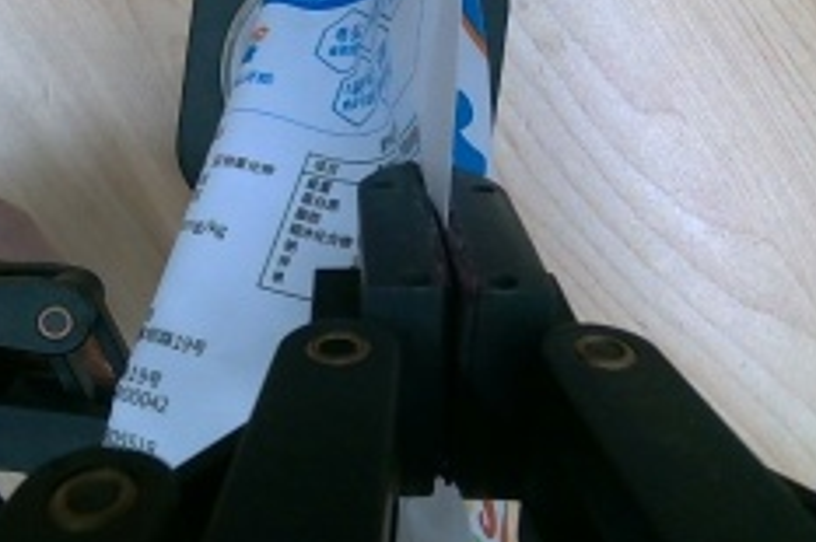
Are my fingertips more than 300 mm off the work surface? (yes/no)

no

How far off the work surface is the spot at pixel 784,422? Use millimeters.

~0 mm

